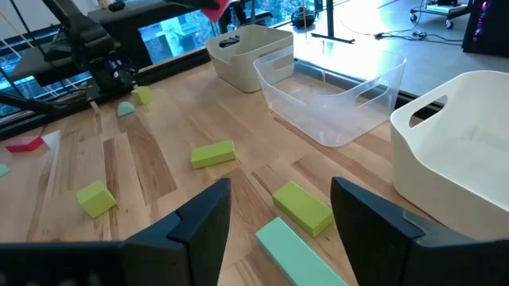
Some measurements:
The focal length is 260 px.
If depth is the z coordinate along the optical axis, pointing away from the lens, is the depth of the small yellow-green block near (209, 155) lower than that of the teal block near (306, 270)? no
Looking from the bottom of the picture upward, is the small yellow-green block near (209, 155) seen earlier than the teal block near (306, 270)? no
Does the teal block near (306, 270) miss out on being the less distant of it and the small yellow-green block near (209, 155) from the lens? no
Suppose wrapping paper unrolled sideways across the frame reached the teal block near (306, 270) first and the small yellow-green block near (209, 155) second. Which edge, left or right, did it start at? right
Scanning the photo from the right edge inward, does the teal block near (306, 270) show up earlier than the small yellow-green block near (209, 155)? yes
